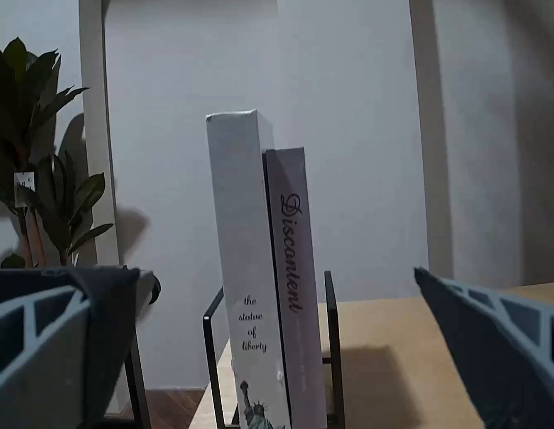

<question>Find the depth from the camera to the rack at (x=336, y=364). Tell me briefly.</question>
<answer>Roughly 345mm.</answer>
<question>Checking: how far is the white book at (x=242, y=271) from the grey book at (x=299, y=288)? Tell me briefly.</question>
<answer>Estimated: 48mm.</answer>
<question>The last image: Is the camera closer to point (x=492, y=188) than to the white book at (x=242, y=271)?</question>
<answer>nope</answer>
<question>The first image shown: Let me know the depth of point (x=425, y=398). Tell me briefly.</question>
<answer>About 431mm from the camera.</answer>
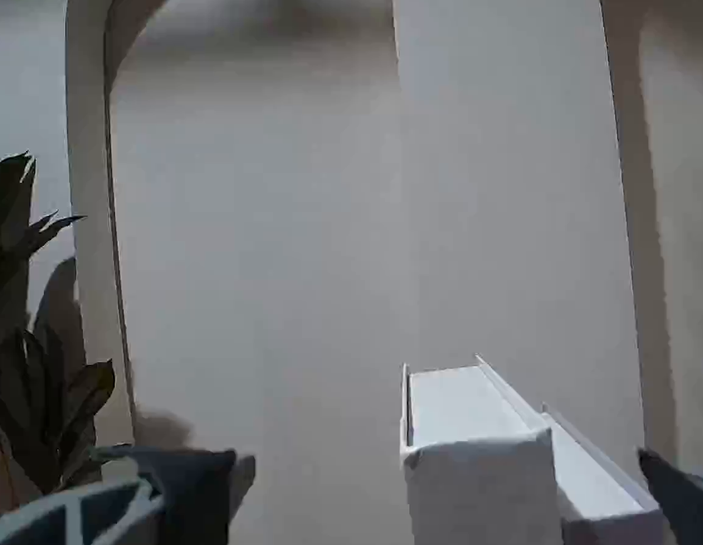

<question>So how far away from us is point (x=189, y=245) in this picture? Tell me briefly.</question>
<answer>1608mm, roughly.</answer>
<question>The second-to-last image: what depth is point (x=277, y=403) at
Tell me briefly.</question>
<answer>Its depth is about 333mm.</answer>
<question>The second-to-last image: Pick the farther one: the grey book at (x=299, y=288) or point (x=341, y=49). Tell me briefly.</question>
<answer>Farther: point (x=341, y=49)</answer>
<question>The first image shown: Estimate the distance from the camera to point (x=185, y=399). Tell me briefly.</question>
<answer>Looks like 1777mm.</answer>
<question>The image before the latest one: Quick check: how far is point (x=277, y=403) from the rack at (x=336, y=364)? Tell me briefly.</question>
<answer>That's roughly 57mm.</answer>
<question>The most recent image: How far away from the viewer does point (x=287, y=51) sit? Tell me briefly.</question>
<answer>1588mm from the camera.</answer>
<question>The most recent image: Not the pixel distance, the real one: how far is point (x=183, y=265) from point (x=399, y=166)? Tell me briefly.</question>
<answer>roughly 621mm</answer>
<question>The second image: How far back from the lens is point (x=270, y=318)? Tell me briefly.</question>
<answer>Approximately 1577mm.</answer>
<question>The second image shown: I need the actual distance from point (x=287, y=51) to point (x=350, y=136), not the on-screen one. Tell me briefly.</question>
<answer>Somewhere around 284mm.</answer>
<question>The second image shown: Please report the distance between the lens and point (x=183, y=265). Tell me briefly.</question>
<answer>Maybe 1610mm.</answer>
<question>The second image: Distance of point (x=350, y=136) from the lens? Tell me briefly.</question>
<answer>Maybe 1561mm.</answer>
